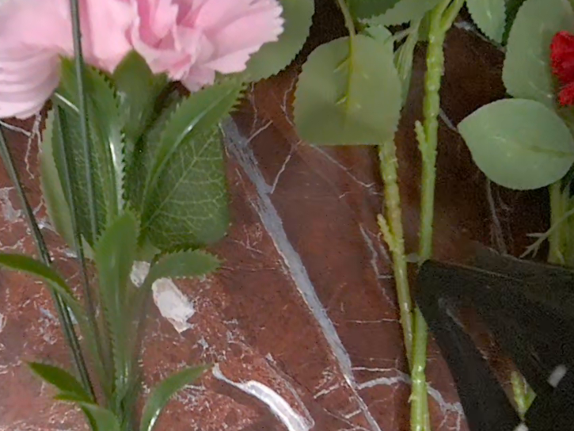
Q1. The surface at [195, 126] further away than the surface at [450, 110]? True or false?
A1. False

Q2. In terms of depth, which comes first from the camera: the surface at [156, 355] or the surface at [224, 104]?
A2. The surface at [224, 104] is nearer.

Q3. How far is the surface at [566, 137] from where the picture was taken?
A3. Estimated at 23.5 cm.

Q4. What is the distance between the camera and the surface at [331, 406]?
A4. The surface at [331, 406] sits about 22.5 cm away.

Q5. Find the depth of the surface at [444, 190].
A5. The surface at [444, 190] sits about 25.5 cm away.

